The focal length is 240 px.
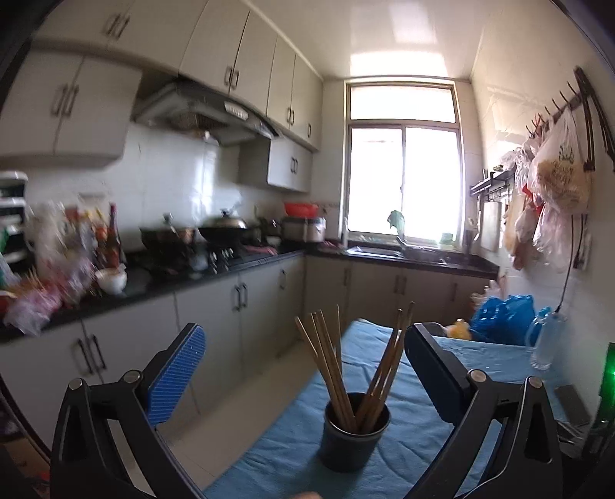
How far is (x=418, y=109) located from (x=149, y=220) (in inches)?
96.70

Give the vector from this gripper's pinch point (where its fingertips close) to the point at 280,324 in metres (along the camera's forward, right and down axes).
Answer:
(1.443, -0.173, 0.434)

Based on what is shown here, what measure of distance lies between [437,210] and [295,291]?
4.710ft

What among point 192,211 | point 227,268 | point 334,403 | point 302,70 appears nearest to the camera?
point 334,403

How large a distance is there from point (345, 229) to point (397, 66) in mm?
1714

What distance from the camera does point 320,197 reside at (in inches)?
88.63

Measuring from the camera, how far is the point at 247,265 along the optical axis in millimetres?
1186

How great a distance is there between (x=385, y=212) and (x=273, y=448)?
213.8cm

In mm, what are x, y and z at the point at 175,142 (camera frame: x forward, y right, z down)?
(1156, -788, -697)

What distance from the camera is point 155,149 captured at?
3.416 feet

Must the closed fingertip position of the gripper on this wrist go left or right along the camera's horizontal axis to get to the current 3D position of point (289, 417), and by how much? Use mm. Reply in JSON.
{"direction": "left", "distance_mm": 26}

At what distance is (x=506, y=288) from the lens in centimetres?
101.3

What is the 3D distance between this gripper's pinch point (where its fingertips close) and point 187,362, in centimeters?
6.8

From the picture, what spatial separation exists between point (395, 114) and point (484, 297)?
186.4cm

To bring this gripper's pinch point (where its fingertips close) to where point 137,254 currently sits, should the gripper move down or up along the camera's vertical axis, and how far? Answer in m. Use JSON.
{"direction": "up", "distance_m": 0.048}

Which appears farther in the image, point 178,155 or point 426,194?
point 426,194

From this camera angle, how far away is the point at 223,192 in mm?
1632

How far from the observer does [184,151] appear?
123.5 centimetres

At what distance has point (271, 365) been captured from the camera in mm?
1506

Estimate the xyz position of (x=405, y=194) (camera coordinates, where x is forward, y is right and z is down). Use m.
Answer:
(1.992, 0.920, -0.573)

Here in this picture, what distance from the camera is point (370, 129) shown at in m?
2.061

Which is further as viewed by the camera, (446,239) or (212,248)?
(446,239)

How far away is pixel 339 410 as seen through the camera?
231mm

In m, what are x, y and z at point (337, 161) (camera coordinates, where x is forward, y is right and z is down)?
(2.137, 0.306, -0.926)

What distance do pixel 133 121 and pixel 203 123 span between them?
0.419 meters

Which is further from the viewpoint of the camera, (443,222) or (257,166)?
(443,222)

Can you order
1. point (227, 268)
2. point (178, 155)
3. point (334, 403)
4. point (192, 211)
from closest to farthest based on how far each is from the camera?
point (334, 403) → point (227, 268) → point (178, 155) → point (192, 211)
